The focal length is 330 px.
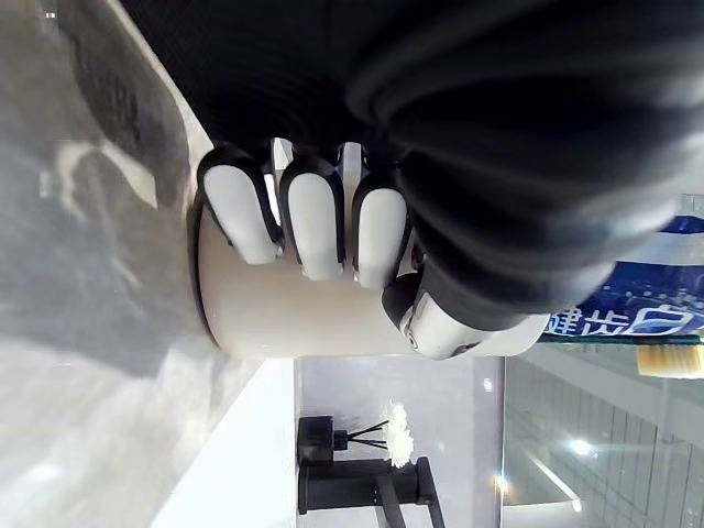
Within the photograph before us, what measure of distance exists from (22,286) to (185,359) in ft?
0.25

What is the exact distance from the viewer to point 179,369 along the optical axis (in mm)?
131

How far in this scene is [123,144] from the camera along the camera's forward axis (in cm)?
9.3

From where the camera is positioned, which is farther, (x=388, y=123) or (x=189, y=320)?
(x=189, y=320)

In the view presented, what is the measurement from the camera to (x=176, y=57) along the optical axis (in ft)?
0.22

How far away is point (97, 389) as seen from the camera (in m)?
0.09

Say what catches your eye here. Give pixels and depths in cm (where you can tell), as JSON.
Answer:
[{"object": "cup", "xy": [319, 312], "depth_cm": 14.1}, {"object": "white flower", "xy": [398, 439]}, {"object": "tube", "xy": [638, 312]}]

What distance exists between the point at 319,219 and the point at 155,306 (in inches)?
2.63

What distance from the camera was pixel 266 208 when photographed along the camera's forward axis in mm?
103

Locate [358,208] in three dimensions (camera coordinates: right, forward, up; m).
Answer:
(-0.002, 0.089, 0.019)

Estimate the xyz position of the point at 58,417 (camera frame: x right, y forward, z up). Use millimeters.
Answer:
(-73, 77, -32)

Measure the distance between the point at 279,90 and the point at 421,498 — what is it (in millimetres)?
602

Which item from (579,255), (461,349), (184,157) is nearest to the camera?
(579,255)

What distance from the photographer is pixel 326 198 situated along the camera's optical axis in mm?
90

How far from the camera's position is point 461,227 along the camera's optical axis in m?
0.06

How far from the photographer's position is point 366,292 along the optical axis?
0.14 meters

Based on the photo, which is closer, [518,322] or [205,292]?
[518,322]

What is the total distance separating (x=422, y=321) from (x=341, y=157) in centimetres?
5.1
